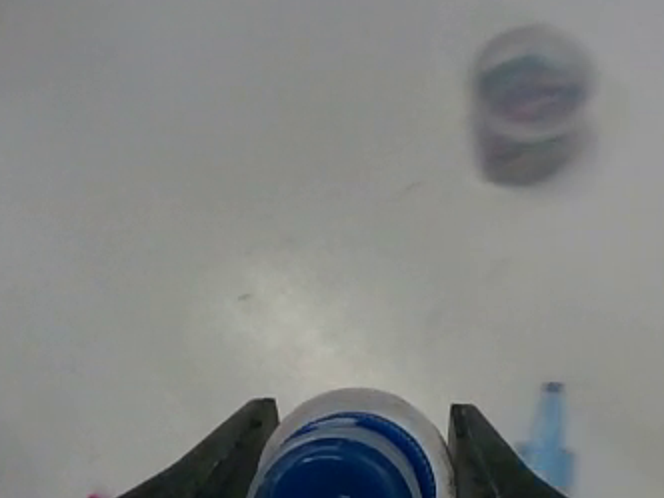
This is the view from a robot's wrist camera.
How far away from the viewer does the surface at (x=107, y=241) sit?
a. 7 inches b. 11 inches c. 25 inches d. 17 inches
d

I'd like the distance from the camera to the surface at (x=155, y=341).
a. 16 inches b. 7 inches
a

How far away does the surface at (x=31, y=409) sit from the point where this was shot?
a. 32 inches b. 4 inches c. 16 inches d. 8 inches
c

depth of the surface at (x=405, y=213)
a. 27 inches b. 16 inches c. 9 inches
b

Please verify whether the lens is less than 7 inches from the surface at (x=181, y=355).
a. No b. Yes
a

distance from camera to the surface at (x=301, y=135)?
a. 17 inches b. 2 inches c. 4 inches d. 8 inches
a

